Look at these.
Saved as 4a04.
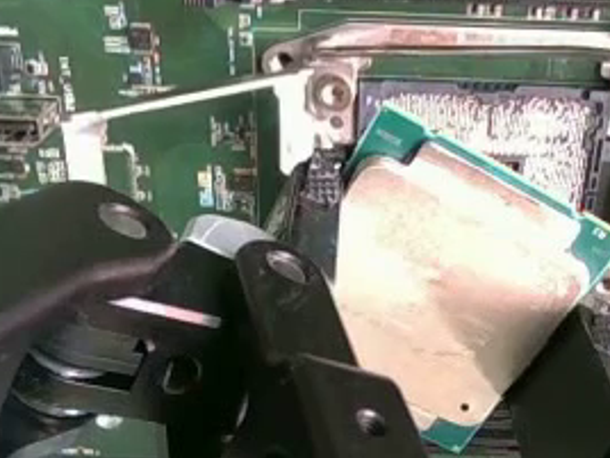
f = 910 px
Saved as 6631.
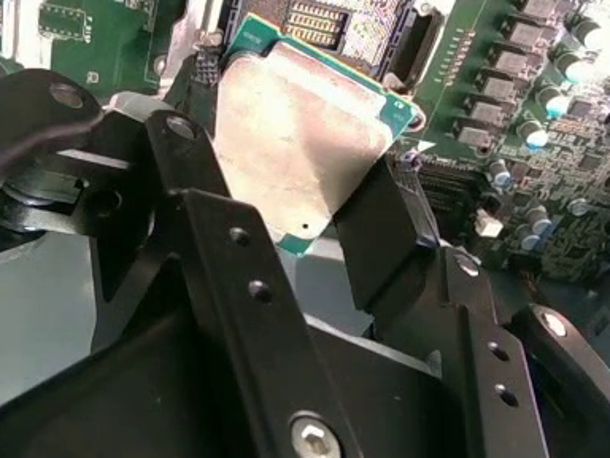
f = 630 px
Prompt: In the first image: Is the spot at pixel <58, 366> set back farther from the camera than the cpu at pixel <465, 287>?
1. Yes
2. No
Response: 2

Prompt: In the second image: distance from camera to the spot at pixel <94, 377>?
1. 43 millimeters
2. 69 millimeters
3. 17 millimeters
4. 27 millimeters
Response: 2

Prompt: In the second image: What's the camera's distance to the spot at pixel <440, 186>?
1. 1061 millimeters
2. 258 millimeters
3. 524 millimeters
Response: 2

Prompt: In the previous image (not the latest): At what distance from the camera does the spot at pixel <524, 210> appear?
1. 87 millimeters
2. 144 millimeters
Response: 2

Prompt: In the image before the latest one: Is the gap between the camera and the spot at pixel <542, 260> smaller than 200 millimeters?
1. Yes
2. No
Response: 1

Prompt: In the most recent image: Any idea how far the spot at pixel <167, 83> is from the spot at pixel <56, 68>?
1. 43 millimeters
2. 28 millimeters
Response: 1

